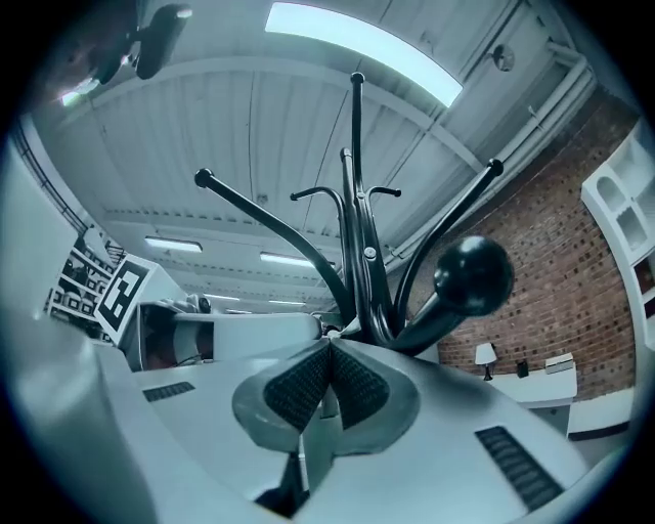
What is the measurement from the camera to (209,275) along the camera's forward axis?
11.225 feet

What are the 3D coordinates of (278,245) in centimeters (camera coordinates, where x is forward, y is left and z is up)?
(243.9, 83.1, 25.7)

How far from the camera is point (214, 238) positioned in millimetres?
2168

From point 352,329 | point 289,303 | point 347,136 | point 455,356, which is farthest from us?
point 289,303

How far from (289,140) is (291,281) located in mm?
3339

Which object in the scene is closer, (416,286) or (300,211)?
(300,211)

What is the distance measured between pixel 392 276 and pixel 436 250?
1.039m

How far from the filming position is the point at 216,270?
350.3 centimetres

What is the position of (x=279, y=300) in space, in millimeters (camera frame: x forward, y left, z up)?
(4595, 1553, -1229)

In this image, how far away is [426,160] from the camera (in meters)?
1.287

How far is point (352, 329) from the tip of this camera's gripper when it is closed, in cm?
4.0

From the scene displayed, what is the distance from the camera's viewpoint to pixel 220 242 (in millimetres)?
2510

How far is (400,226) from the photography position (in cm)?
227.7

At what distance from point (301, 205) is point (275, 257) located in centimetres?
91.6

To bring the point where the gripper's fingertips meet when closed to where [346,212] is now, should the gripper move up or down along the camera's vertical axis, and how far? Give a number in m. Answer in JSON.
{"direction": "up", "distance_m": 0.122}

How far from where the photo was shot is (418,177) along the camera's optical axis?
58.49 inches

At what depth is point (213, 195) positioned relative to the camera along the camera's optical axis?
1634 mm

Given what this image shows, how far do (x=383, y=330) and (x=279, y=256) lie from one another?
2.360 m

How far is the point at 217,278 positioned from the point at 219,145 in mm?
3603

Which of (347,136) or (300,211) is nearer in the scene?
(347,136)

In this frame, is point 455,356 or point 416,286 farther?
point 416,286

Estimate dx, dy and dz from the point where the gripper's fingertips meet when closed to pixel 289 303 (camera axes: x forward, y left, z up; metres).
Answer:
(4.518, 1.260, -1.272)

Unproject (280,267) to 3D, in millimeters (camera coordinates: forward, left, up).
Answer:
(3504, 1141, -158)

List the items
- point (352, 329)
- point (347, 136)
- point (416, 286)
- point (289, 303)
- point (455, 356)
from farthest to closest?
point (289, 303)
point (416, 286)
point (455, 356)
point (347, 136)
point (352, 329)

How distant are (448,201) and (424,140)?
102.8 centimetres

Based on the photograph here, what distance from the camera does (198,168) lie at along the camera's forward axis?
1.255 metres

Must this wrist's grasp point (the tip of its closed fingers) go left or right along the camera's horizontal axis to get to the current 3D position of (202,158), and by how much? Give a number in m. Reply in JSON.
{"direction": "left", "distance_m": 1.336}
